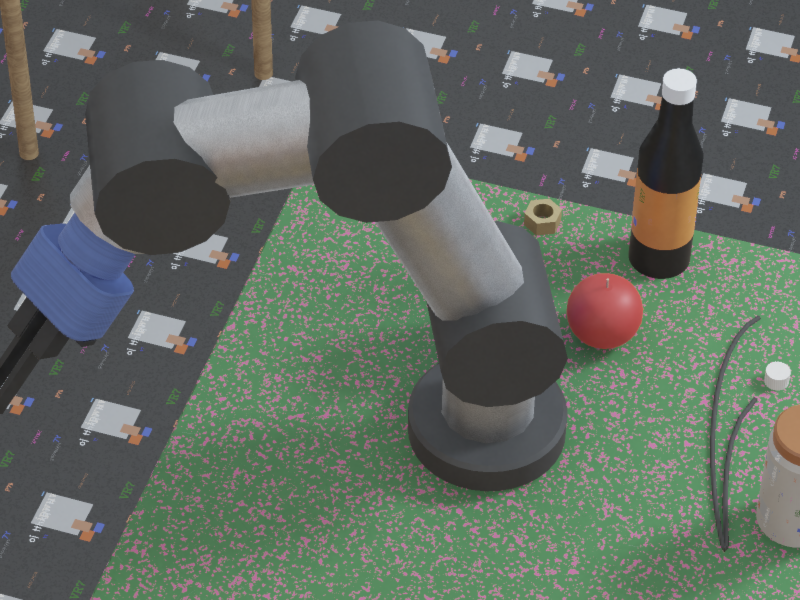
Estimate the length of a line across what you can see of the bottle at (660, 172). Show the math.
Real span: about 5.9 cm
Edges: (637, 170), (700, 177)
Span in pixels = sqrt((700 - 637)^2 + (177 - 170)^2) = 63 px
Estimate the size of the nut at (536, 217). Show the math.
Real span: about 3.5 cm
Edges: (524, 217), (560, 217)
Span in pixels = 560 - 524 = 36 px
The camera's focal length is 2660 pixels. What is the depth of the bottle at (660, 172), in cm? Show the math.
Distance = focal length * real span / span in pixels = 2660 * 5.9 / 63 = 249.1 cm
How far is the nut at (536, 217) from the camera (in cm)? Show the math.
Distance = focal length * real span / span in pixels = 2660 * 3.5 / 36 = 258.6 cm
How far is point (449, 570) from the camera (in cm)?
232.1
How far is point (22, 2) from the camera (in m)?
4.121
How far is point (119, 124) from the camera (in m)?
2.157
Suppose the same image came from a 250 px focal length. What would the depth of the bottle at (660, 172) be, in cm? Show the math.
Distance = focal length * real span / span in pixels = 250 * 5.9 / 63 = 23.4 cm
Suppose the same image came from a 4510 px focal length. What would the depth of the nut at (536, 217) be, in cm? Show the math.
Distance = focal length * real span / span in pixels = 4510 * 3.5 / 36 = 438.5 cm
